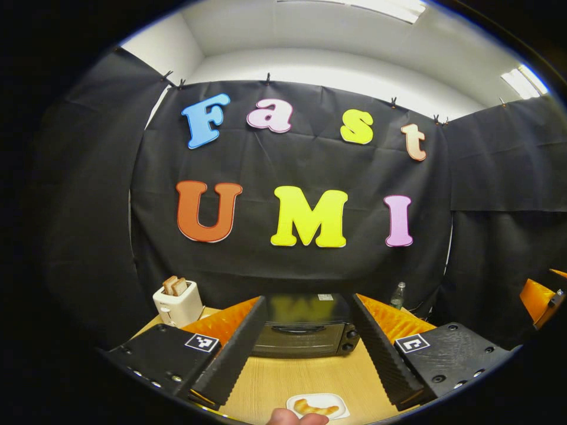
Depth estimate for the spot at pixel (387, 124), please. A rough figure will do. 33 in
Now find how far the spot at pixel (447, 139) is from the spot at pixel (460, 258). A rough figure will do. 35 in
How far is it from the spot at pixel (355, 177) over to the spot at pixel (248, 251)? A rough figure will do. 25 in
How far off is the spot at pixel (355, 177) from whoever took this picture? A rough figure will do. 33 in
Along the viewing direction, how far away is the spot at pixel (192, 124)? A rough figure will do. 31 in
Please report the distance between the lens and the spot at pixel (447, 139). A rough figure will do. 31 in
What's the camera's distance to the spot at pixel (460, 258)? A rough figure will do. 25 in
